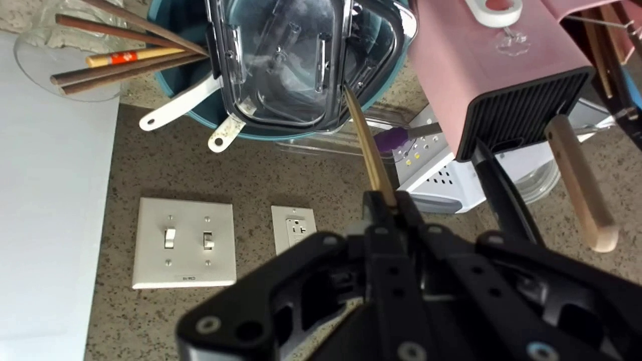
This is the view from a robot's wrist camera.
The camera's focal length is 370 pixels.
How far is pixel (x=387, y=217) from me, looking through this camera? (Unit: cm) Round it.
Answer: ~14 cm
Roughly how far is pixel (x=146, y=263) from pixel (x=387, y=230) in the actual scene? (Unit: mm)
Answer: ~379 mm
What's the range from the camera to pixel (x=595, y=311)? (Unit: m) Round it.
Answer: ~0.10 m
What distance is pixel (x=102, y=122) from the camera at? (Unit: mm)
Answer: ~424 mm
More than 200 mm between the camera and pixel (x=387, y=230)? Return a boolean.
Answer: False
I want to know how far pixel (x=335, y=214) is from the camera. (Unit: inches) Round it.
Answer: ~24 in
